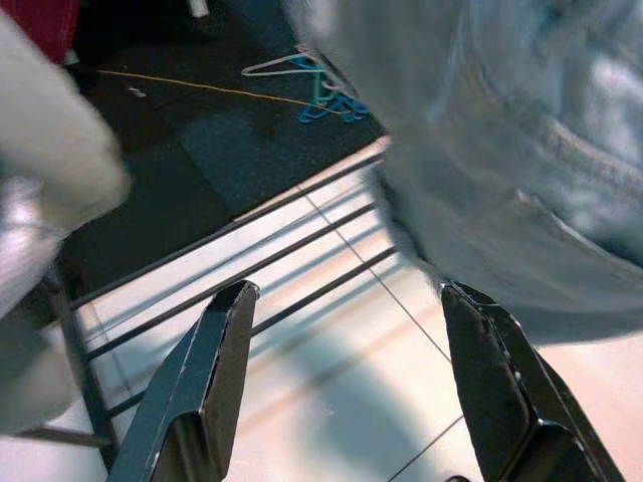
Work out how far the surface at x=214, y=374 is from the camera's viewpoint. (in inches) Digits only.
2.9
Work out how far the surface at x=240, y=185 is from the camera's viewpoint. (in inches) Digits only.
41.0
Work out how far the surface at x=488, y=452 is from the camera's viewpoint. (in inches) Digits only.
3.2
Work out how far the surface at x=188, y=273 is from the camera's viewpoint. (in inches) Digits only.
35.9
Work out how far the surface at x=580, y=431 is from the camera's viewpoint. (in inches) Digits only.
2.5
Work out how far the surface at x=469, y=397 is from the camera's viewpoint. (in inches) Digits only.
3.5
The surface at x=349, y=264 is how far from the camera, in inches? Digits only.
36.9
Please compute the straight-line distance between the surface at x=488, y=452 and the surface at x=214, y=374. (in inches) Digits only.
2.2
